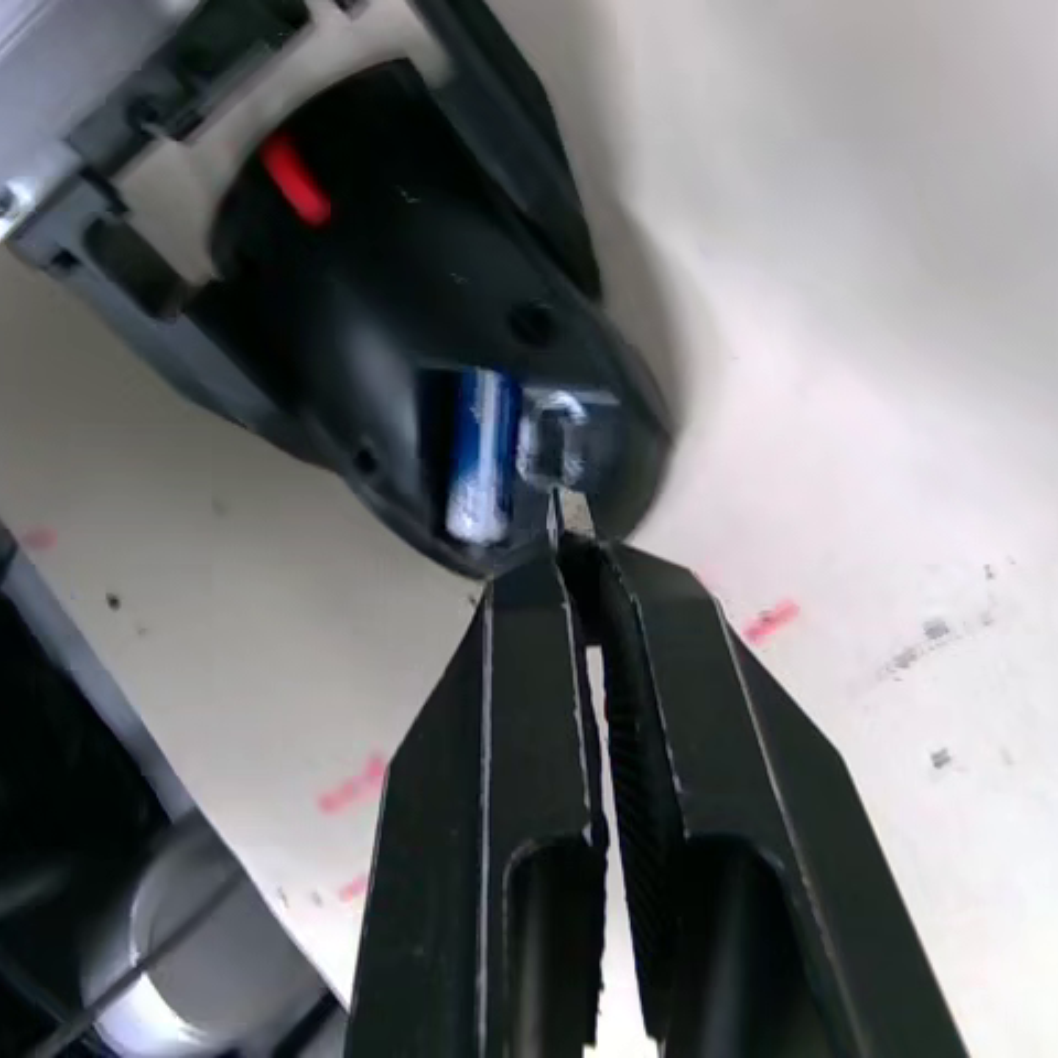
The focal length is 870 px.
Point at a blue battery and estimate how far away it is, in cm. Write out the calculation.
Position in the image: (486, 408)
Endpoints: (475, 543), (492, 372)
Size in pixels = √((492 - 475)² + (543 - 372)²) = 172 px
Actual size ≈ 3.4 cm
Depth = focal length · actual size / size in pixels = 870 · 3.4 / 172 = 17.2 cm
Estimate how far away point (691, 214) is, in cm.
17.0
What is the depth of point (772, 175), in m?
0.17
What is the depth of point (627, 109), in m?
0.17
